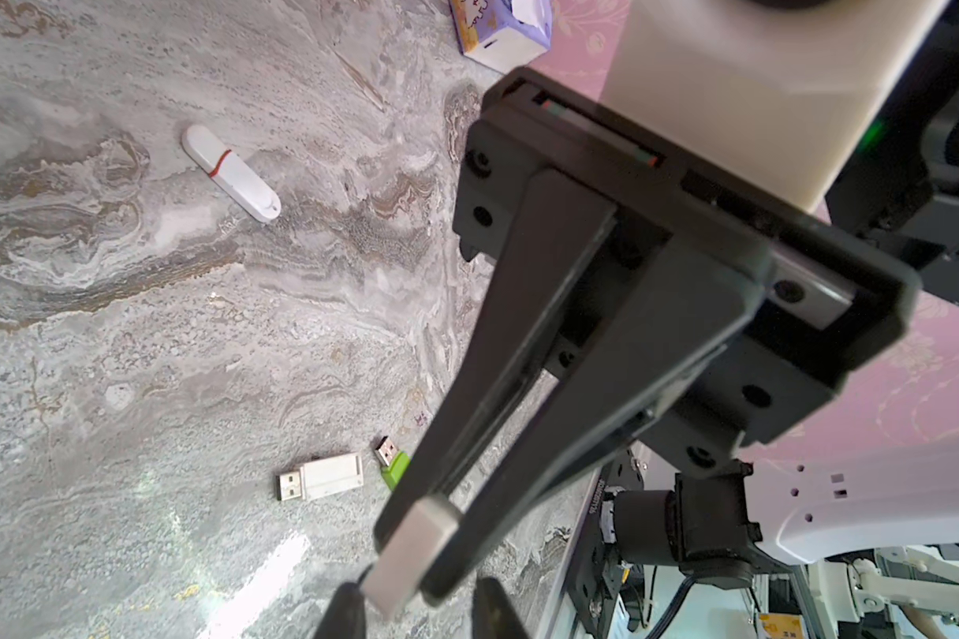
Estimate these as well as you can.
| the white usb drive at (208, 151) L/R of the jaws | left |
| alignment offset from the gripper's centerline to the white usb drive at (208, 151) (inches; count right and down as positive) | (-4.2, -1.2) |
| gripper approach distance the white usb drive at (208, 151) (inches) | 8.2 |
